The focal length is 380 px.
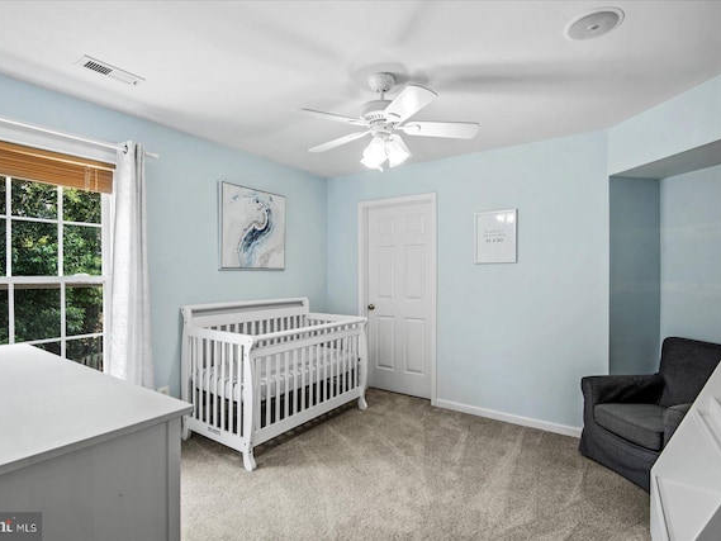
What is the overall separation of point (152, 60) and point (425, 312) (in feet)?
9.48

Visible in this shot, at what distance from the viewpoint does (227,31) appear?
5.48 feet

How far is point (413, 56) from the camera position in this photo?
1.84 metres

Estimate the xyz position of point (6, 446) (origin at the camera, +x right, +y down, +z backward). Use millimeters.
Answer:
(-705, 351, -760)

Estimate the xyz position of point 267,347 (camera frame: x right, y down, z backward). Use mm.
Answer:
(-621, 520, -2565)

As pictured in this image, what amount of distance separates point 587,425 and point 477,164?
2171 mm

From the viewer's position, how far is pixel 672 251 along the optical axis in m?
2.85

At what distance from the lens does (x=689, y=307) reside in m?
2.76

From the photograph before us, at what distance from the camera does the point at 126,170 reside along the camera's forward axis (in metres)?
2.43

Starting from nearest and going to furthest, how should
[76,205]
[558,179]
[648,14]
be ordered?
[648,14] → [76,205] → [558,179]

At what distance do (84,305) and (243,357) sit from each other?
1070 mm

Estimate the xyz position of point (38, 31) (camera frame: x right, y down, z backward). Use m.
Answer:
(-1.42, -1.05, -1.68)

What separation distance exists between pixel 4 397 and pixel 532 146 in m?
3.39

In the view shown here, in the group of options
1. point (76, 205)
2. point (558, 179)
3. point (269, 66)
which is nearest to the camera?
point (269, 66)

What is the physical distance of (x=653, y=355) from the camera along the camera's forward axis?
294 cm

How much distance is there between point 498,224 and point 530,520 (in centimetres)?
213

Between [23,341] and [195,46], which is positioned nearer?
[195,46]

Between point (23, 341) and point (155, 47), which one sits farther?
point (23, 341)

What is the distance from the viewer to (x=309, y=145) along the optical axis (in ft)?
10.4

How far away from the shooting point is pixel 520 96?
2.26m

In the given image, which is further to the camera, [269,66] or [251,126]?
[251,126]

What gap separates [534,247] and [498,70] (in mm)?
1563

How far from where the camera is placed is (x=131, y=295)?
2418mm
